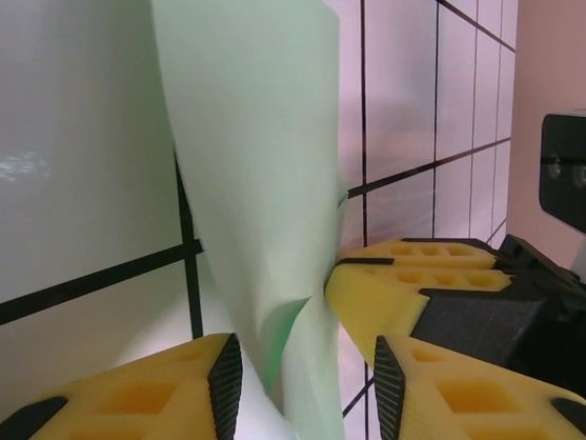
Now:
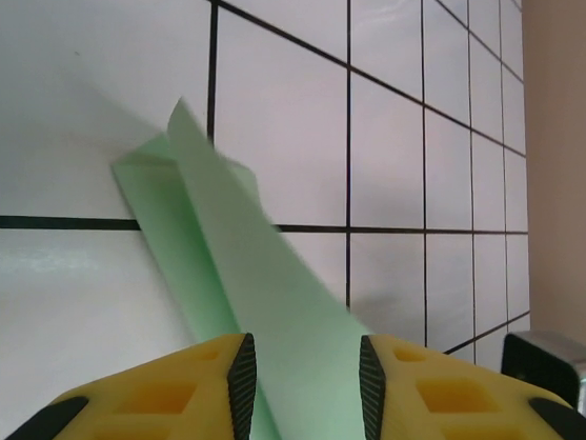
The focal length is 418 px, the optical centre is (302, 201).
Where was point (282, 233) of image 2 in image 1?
hidden
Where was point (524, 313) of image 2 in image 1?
[502, 221]
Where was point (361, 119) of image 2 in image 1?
[376, 30]
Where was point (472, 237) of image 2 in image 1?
[472, 157]
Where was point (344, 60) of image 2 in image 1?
out of view
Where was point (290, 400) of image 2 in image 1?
[314, 421]
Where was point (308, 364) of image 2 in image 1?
[330, 372]
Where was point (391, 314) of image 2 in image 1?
hidden
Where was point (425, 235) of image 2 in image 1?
[434, 169]
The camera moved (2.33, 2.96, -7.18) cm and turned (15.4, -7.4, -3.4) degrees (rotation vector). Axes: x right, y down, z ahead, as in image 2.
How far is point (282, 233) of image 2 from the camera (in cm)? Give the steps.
Same point in image 1: hidden, so can't triangulate
Depth by eye ≈ 20.8 cm
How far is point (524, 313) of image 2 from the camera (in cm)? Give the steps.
Same point in image 1: (502, 221)
Lens distortion: small
Corrected for the turn = (502, 221) rotated by (-15.4, 7.4, 3.4) degrees = (582, 360)
Shift in x = 582 - 524 = 58 px
Pixels from centre = 582 - 302 = 280 px
Depth = (focal length · move right - pixels from centre · move ahead) / shift = (418 · 2.33 - 280 · (-7.18)) / 58 = (973.94 - (-2010.4)) / 58 = 2984.34 / 58 = 51.5 cm
